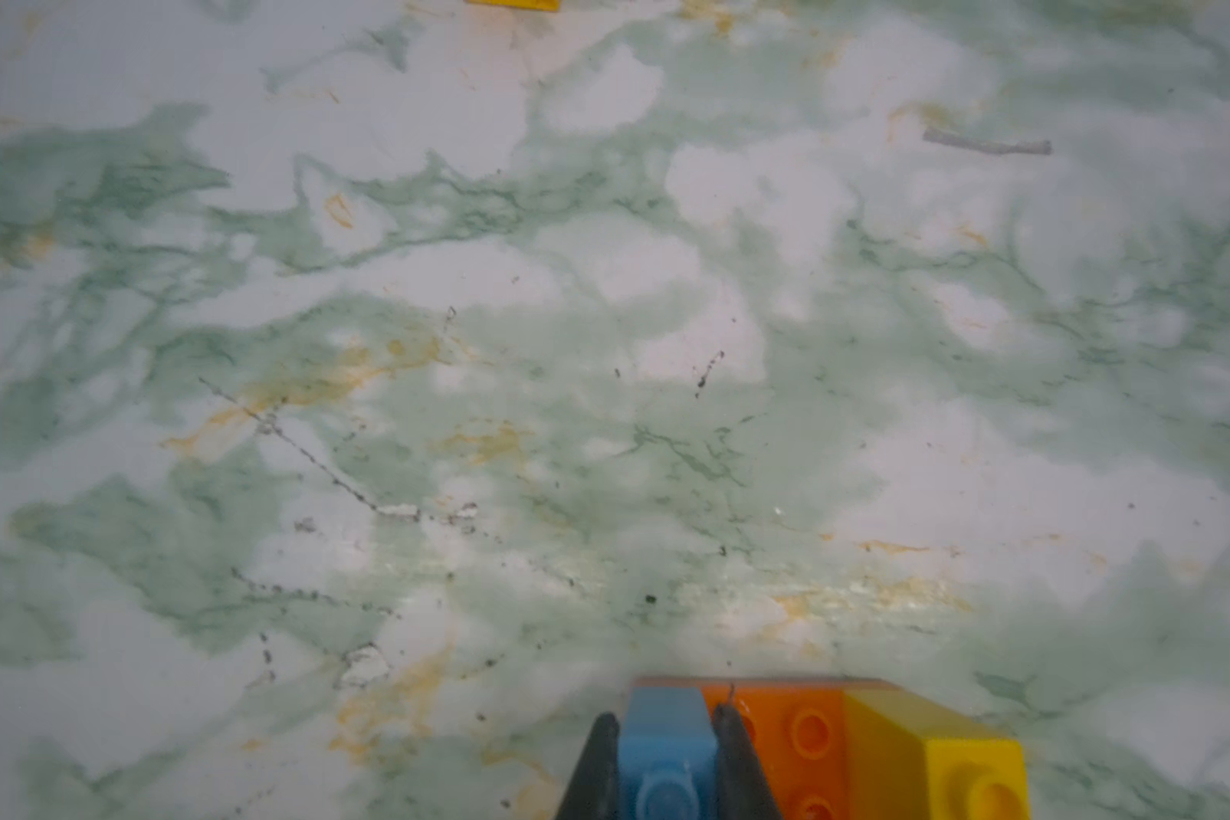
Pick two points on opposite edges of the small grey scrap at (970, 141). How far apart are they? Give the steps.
Real span ≈ 4.3 cm
Opposite edges: (922, 136), (1052, 151)
Span in the image = √((1052 − 922)² + (151 − 136)²) = 131 px
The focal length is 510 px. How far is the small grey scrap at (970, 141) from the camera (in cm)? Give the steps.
Distance from the camera = focal length × real span ÷ span in the image = 510 × 4.3 ÷ 131 = 16.7 cm
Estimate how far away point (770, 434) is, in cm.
14.2
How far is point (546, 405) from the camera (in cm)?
14.2
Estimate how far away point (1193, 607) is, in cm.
13.6
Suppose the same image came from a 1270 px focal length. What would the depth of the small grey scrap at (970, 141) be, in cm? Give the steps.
Distance from the camera = focal length × real span ÷ span in the image = 1270 × 4.3 ÷ 131 = 41.7 cm
